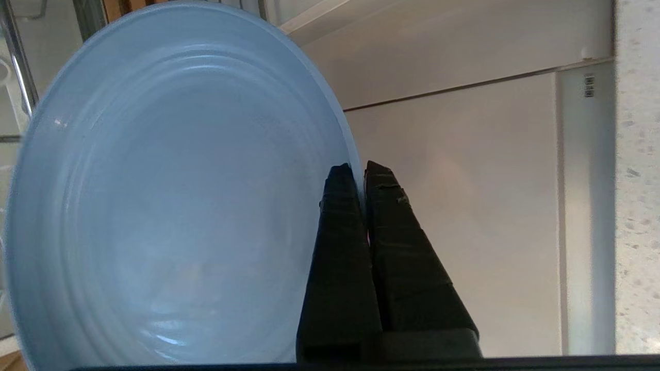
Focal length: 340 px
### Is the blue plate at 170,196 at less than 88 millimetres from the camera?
No

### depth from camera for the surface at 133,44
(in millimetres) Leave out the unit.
180

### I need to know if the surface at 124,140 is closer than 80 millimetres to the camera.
No

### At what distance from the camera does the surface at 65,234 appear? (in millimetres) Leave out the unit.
198

